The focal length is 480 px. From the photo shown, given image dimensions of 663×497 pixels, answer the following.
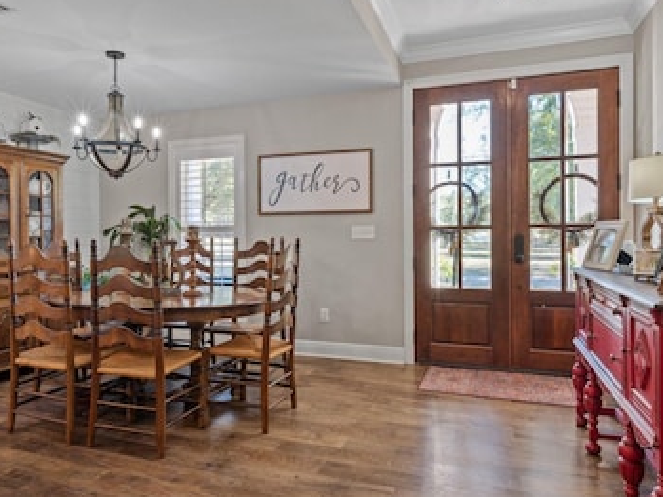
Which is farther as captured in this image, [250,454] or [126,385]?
[126,385]

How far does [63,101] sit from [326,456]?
13.7 feet

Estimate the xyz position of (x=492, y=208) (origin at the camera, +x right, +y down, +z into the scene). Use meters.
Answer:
(1.31, -0.34, 4.03)

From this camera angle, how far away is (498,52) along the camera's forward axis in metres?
3.94

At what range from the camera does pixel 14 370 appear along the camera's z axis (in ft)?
9.32

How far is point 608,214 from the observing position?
376cm

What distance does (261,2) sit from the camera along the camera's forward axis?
2659mm

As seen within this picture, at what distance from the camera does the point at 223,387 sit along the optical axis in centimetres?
341

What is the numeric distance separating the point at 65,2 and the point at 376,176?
270cm

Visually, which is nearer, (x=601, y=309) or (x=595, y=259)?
(x=601, y=309)

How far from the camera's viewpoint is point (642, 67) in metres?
3.50

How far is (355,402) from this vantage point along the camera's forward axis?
11.0 ft

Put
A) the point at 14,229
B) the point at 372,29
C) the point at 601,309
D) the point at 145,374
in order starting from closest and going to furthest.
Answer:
the point at 601,309 < the point at 145,374 < the point at 372,29 < the point at 14,229

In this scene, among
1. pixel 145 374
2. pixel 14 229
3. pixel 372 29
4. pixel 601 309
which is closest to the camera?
pixel 601 309

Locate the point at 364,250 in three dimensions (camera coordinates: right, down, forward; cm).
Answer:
(29, 1, 445)

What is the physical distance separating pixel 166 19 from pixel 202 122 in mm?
2147

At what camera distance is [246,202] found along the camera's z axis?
483 centimetres

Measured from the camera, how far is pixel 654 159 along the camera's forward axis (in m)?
2.60

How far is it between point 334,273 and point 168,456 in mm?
2339

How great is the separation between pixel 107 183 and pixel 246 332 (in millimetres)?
3187

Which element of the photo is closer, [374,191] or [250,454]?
[250,454]

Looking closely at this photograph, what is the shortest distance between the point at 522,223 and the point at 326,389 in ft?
6.67

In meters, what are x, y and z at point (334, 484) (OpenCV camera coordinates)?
(0.00, 1.09, 2.29)
